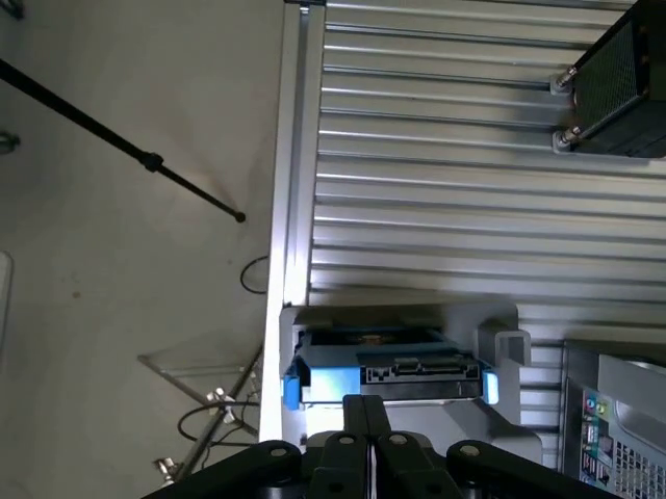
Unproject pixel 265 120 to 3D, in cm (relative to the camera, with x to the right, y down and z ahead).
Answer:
(-19.7, -40.0, 121.6)

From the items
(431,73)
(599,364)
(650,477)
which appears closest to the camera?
(650,477)

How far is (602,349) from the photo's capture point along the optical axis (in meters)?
0.334

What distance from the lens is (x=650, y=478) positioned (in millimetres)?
282

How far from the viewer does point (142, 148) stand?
47.89 inches

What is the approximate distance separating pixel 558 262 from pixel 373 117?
21.8cm

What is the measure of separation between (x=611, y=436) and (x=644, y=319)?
0.407 ft

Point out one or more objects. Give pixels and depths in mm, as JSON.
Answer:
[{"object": "disk", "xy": [394, 371], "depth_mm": 219}]

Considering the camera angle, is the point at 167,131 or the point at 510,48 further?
the point at 167,131

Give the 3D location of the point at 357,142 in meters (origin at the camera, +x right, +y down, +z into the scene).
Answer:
(0.023, -0.103, 0.377)

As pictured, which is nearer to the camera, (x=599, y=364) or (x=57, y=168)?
(x=599, y=364)

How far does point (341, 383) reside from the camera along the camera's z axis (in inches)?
8.39

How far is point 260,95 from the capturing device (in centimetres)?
121.8

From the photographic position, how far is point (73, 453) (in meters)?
1.195

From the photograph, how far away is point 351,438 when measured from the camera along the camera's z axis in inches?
4.23

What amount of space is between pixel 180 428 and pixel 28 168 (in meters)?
0.899

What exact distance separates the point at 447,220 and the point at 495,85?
13.4cm

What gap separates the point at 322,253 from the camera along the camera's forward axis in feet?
1.227
